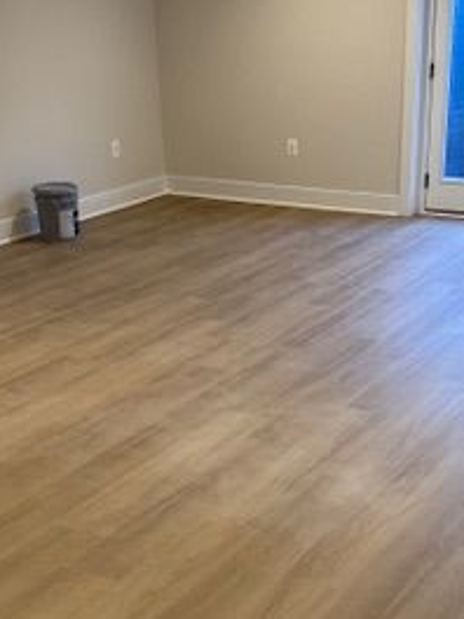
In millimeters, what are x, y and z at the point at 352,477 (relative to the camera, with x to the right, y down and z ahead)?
(437, 607, 3663)

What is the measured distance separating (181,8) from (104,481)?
5.61 metres

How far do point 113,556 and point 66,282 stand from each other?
133 inches

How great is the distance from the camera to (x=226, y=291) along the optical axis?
6.10m

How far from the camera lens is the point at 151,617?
2807mm

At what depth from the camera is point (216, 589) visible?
2941 millimetres

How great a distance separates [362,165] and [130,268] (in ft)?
7.39

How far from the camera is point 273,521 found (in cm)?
335

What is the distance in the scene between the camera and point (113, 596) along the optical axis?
292cm

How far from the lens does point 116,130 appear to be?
27.2 ft

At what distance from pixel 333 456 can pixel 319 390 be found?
27.4 inches

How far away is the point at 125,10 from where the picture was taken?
8.28 meters

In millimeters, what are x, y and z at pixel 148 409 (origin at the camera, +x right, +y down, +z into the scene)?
(-352, 428, 4380)

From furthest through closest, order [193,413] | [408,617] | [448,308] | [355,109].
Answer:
[355,109], [448,308], [193,413], [408,617]

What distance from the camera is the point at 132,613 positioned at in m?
2.83

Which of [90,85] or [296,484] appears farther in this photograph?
[90,85]

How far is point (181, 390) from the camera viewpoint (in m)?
4.59

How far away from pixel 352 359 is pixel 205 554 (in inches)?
76.4

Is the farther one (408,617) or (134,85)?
(134,85)

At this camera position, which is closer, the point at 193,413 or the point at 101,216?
the point at 193,413

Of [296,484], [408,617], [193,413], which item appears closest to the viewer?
[408,617]

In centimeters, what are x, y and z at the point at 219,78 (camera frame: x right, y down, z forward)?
(-9, -177, 846)

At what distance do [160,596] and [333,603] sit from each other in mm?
505
